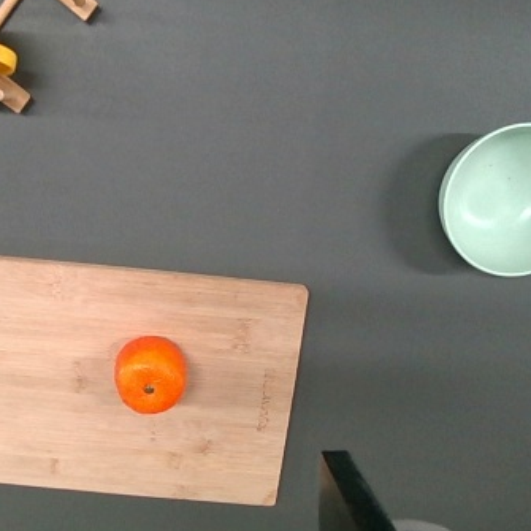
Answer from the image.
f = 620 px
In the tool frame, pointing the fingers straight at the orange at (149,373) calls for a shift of 1.8 centimeters left and 7.3 centimeters down.
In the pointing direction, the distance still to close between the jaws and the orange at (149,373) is 38.2 centimeters.
